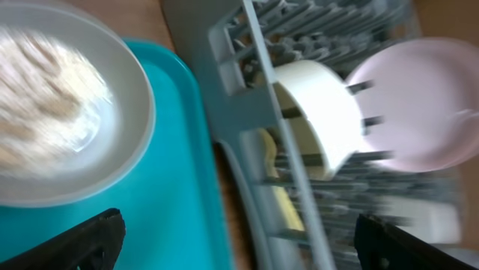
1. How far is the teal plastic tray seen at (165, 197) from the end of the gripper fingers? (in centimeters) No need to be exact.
Estimated at 15 cm.
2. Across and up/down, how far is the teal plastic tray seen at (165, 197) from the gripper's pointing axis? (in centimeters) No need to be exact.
Shift 7 cm left and 8 cm down.
